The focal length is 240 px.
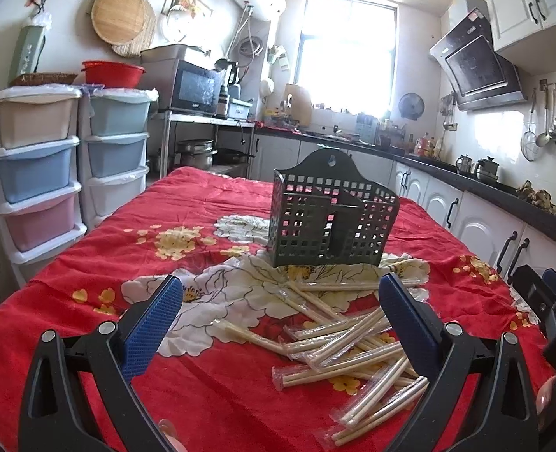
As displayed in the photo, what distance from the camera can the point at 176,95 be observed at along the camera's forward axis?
0.924m

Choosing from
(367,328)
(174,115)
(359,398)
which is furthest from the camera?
(174,115)

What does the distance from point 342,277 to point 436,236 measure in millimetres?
345

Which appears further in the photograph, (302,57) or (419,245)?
(302,57)

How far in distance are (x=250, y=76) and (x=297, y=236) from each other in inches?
89.44

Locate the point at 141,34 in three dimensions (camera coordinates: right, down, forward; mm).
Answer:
(-744, -1020, 824)

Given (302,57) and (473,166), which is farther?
(302,57)

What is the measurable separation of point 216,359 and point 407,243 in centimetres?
41.1

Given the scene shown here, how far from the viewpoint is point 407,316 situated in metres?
0.078

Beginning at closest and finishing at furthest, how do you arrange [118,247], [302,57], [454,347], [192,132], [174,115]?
[454,347], [118,247], [174,115], [192,132], [302,57]

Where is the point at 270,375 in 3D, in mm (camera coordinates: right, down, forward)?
(-6, 117, 161)

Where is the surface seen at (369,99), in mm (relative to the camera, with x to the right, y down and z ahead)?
(981, -1346, 2182)

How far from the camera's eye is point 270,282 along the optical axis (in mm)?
282

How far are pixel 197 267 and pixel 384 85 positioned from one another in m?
2.694

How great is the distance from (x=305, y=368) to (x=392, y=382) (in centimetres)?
7.7

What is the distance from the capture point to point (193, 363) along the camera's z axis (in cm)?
15.8

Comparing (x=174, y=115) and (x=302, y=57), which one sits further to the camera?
(x=302, y=57)

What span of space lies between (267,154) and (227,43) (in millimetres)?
1141

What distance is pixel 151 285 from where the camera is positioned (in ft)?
0.719

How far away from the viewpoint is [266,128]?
1930 millimetres

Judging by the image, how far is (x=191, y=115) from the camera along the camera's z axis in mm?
1083

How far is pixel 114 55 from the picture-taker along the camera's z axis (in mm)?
756

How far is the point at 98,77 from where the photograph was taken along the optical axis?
57.7 centimetres
